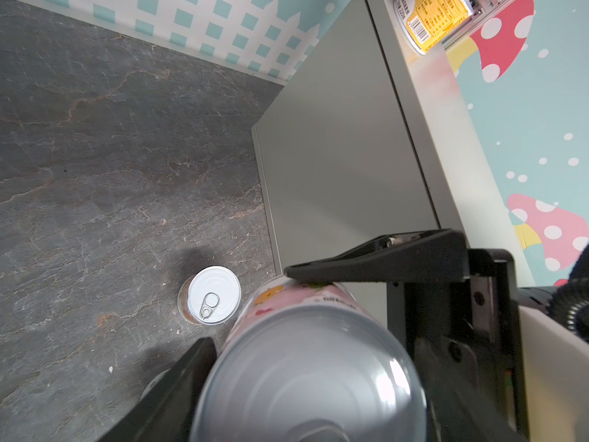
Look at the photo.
From the lens, the spot at x=310, y=31 is about 23.0 in away.
Between the spot at x=230, y=417 and the spot at x=120, y=409, the lens is nearest to the spot at x=230, y=417.
The spot at x=374, y=381 is at a depth of 2.6 in.
